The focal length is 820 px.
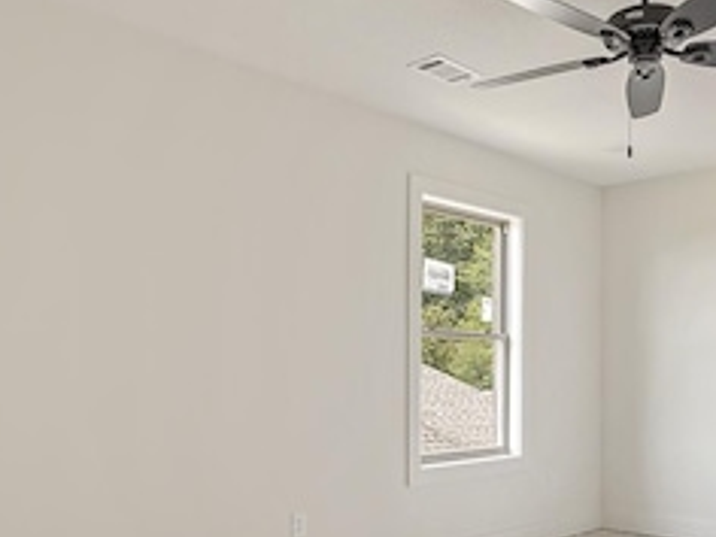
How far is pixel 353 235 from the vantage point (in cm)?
437

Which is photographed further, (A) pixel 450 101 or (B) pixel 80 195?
(A) pixel 450 101

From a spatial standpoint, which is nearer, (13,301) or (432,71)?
(13,301)

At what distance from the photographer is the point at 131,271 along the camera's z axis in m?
3.56

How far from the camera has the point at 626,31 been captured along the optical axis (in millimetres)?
2776

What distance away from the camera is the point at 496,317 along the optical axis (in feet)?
17.4

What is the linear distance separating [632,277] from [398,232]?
83.5 inches

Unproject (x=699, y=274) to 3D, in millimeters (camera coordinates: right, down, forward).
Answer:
(2324, 48, 5402)

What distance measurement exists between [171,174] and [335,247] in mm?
911

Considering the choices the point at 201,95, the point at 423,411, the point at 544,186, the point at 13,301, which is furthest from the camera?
the point at 544,186

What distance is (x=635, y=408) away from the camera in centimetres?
562

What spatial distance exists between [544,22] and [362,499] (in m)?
2.42

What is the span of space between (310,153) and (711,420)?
315cm

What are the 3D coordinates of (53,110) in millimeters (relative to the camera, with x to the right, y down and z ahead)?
(-1124, -558, 3436)

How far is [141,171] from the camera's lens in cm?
365

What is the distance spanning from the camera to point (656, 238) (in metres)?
5.67

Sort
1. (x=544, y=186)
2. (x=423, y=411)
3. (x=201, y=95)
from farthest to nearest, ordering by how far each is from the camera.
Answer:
(x=544, y=186) → (x=423, y=411) → (x=201, y=95)

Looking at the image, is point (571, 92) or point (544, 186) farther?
point (544, 186)

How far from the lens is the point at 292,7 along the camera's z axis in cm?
343

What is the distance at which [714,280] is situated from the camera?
17.4ft

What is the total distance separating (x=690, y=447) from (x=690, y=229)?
1491 mm

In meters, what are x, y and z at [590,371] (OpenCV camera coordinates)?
(1.71, 0.76, 5.79)

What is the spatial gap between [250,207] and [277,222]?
0.52ft
